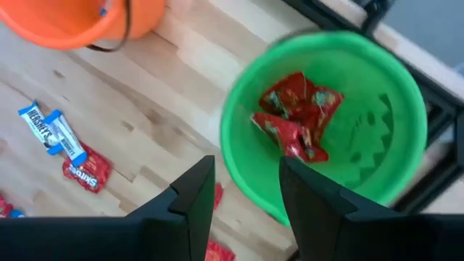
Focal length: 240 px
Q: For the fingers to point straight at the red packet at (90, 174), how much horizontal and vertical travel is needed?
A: left 0.250m / down 0.158m
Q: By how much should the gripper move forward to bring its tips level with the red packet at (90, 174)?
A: roughly 0.251m
